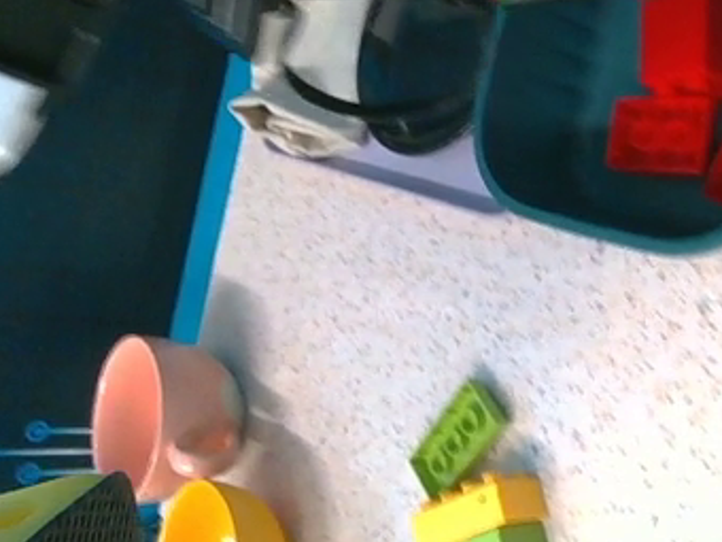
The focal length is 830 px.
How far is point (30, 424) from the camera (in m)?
0.69
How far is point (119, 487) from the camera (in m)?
0.09
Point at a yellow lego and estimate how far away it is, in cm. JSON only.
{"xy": [500, 500], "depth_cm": 38.2}
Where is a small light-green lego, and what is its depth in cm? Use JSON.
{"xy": [470, 426], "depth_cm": 43.4}
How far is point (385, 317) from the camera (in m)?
0.52
